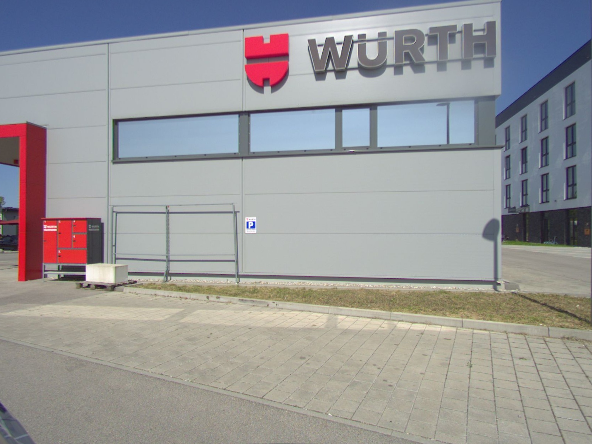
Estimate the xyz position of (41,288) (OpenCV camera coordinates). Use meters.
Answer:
(-6.14, 1.56, 8.73)

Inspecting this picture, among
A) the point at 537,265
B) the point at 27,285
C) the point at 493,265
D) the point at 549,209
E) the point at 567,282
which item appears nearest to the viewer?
the point at 493,265

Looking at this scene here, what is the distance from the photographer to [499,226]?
28.4 feet

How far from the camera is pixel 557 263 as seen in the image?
15184 millimetres

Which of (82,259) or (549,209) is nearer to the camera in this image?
(82,259)

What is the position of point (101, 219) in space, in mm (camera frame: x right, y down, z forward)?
(-5503, -64, 10279)

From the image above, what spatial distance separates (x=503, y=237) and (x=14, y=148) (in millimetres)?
14407

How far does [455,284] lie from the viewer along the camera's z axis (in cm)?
889

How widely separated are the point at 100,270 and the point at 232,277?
3.20m

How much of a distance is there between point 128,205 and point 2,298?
3544 mm

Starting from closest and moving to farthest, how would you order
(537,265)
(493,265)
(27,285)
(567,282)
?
(493,265) < (27,285) < (567,282) < (537,265)

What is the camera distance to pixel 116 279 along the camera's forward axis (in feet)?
28.3

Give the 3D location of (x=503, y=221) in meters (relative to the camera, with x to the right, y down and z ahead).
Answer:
(4.74, -0.02, 8.64)

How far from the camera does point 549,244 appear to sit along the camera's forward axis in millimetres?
31000

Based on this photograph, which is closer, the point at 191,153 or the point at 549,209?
the point at 191,153

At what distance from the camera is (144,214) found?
1008 centimetres

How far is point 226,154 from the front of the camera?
32.3 ft

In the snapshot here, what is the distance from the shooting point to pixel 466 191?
28.9ft

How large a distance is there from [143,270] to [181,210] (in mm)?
1950

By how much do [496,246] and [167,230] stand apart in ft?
27.0

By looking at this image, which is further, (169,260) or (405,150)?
(169,260)

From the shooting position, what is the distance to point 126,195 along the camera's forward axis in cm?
1020

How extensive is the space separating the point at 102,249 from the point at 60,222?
4.06ft
